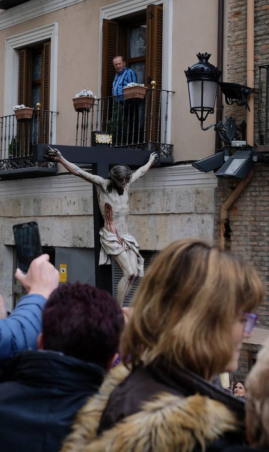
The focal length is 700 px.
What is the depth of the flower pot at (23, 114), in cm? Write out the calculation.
Opposite edges: (14, 113), (33, 113)
Physical size: about 35.0 cm
Size in pixels = 33 - 14 = 19 px
Distance = focal length * physical size / size in pixels = 700 * 35.0 / 19 = 1289.5 cm
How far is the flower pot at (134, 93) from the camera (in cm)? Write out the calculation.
Opposite edges: (122, 92), (146, 92)
Physical size: about 36.4 cm
Size in pixels = 146 - 122 = 24 px
Distance = focal length * physical size / size in pixels = 700 * 36.4 / 24 = 1061.7 cm
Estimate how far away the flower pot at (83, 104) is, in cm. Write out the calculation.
Opposite edges: (72, 101), (94, 101)
Physical size: about 35.8 cm
Size in pixels = 94 - 72 = 22 px
Distance = focal length * physical size / size in pixels = 700 * 35.8 / 22 = 1139.1 cm
